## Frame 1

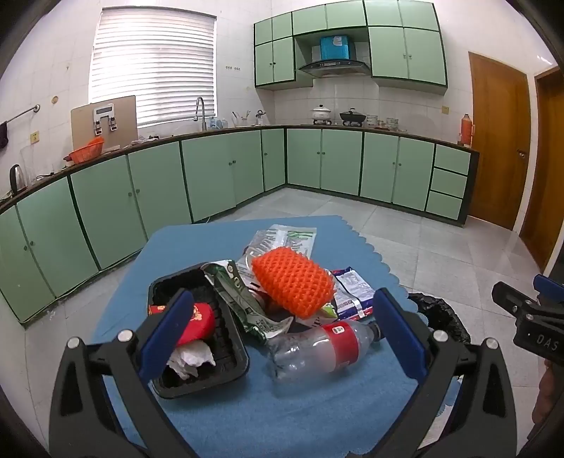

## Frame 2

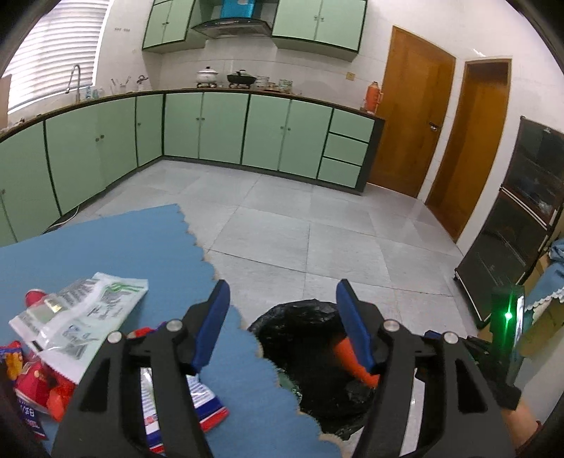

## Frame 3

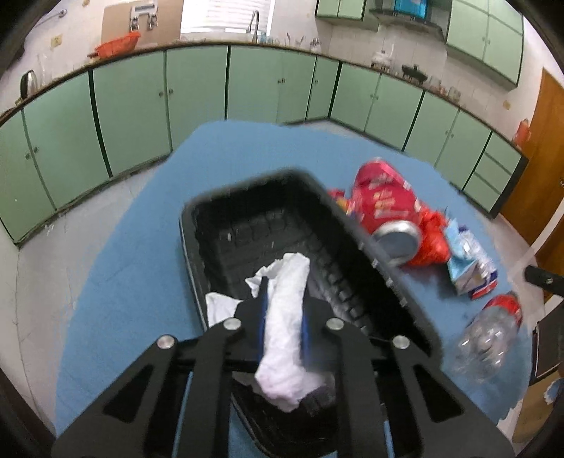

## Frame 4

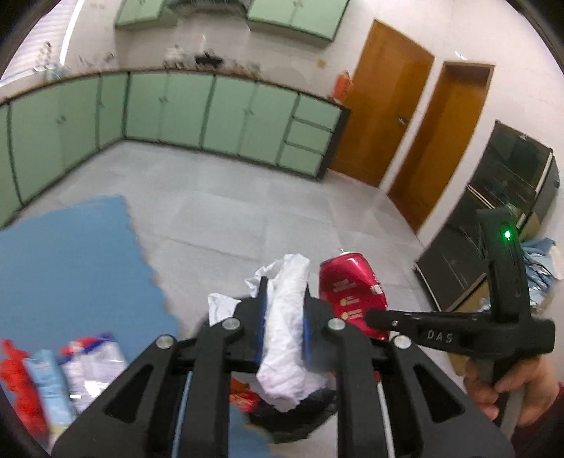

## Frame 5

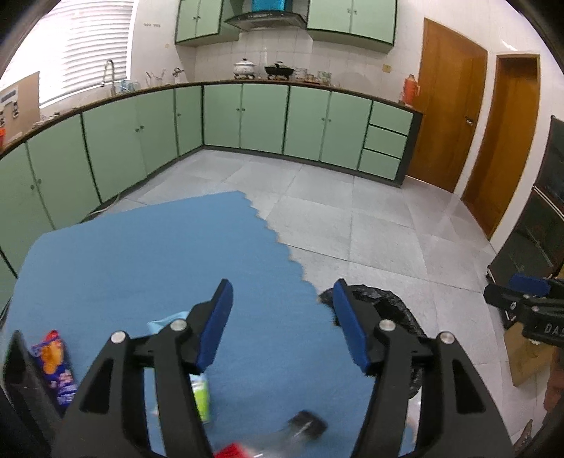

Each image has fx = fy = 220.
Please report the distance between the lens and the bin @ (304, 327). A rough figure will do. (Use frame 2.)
Approx. 19 inches.
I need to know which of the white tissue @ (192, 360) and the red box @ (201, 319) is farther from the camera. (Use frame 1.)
The red box.
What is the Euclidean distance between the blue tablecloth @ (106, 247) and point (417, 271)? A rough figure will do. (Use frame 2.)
Approx. 57 inches.
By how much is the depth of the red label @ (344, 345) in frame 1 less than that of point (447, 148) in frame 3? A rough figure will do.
48 inches.
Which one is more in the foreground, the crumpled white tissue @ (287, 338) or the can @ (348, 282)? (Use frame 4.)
The crumpled white tissue.
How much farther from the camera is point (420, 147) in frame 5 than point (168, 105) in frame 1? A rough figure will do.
17 inches.
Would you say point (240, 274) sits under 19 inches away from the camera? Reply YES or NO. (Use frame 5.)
YES.
